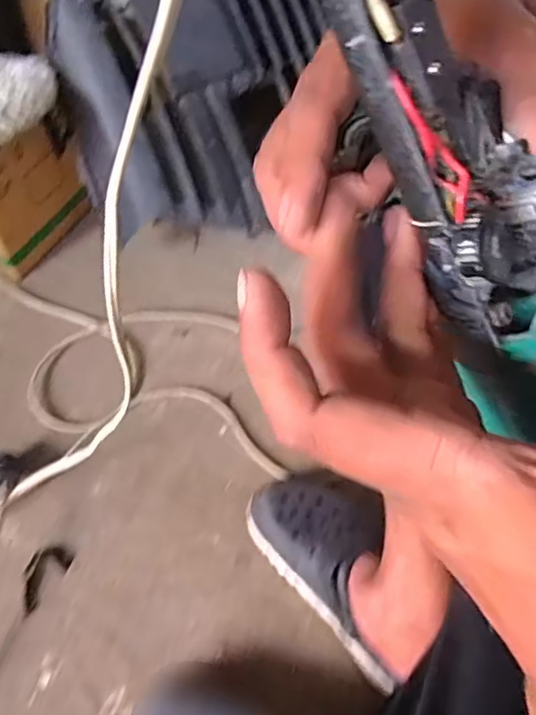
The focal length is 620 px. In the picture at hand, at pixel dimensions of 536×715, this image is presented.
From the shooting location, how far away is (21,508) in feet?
2.25

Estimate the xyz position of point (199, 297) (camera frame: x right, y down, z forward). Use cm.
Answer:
(-9.6, -8.9, 83.6)

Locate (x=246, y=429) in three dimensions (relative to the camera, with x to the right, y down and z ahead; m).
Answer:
(-0.029, 0.080, 0.763)

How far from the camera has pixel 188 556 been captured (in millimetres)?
699

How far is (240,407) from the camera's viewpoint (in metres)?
0.78

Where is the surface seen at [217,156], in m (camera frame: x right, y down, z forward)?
(-0.064, -0.256, 0.742)

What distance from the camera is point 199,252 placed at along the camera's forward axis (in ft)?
2.82

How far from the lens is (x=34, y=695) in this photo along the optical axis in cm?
62.4

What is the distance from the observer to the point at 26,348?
31.07 inches

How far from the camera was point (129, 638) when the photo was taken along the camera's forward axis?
65.4cm

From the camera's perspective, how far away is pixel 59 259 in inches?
32.36

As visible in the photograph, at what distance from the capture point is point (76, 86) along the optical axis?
0.70 meters

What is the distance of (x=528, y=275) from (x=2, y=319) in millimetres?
726
